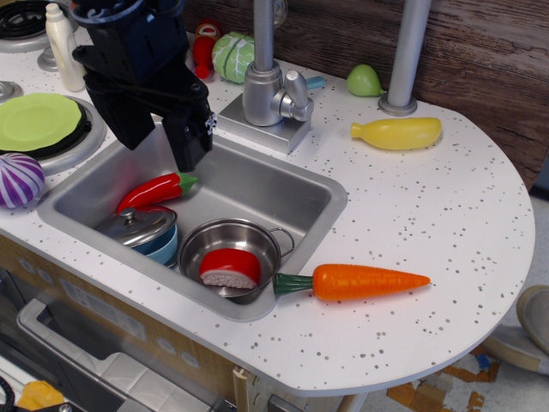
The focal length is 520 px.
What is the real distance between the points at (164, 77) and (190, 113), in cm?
2.5
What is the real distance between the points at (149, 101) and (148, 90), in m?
0.02
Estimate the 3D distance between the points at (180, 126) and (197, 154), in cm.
4.2
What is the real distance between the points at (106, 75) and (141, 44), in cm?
3.9
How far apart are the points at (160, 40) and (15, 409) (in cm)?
20.8
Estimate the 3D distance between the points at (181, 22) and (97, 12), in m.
0.05
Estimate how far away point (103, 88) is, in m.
0.33
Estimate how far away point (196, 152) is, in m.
0.34
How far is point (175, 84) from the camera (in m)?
0.30
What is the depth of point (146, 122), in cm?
37.1
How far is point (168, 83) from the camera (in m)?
0.30
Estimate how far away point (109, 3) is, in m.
0.26
